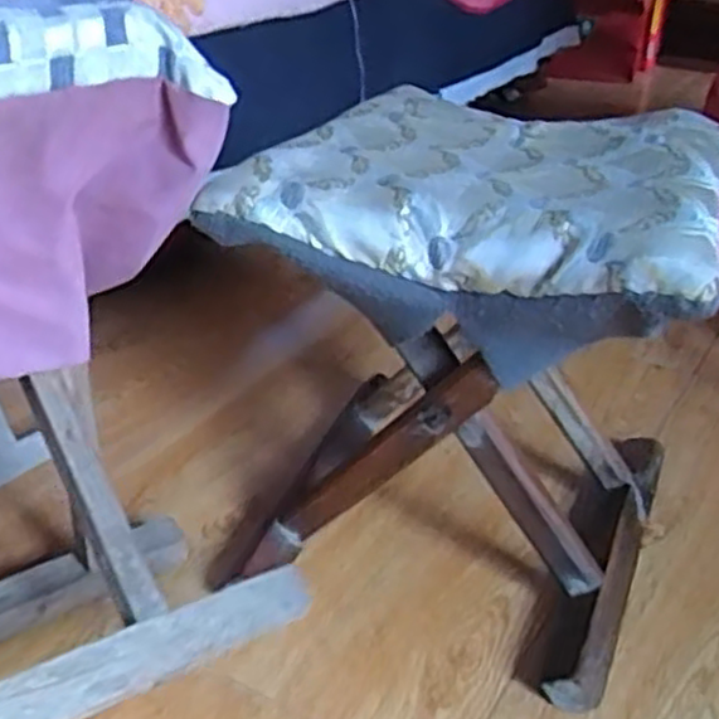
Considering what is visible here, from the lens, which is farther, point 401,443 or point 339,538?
point 339,538

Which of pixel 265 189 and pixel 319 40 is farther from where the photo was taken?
pixel 319 40

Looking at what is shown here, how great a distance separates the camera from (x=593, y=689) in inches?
22.50

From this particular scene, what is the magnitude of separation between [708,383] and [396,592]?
511 mm

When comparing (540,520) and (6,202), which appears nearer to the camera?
(6,202)

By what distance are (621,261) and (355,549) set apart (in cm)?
35.0

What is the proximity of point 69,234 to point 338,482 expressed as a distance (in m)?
0.27

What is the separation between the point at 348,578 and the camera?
67.9 centimetres

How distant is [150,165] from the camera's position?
0.51 meters

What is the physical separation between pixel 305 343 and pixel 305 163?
488mm

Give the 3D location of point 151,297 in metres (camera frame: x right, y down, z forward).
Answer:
(-0.285, -0.084, 1.230)

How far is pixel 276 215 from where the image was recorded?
20.14 inches

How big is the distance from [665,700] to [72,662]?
1.263 feet

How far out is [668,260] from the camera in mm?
446

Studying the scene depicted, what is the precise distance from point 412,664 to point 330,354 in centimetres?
45.1

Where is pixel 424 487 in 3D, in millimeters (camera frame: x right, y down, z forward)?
(58, 113, 790)

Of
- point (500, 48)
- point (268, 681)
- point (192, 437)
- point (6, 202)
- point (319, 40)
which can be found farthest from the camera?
point (500, 48)

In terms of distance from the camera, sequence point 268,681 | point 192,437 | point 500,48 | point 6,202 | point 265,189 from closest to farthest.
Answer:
point 6,202 → point 265,189 → point 268,681 → point 192,437 → point 500,48

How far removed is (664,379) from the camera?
1011 millimetres

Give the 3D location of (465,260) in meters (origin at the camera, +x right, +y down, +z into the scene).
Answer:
(0.059, -0.055, 0.503)

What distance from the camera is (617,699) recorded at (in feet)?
1.96

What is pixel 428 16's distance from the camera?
4.914ft

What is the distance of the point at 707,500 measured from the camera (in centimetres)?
80.0
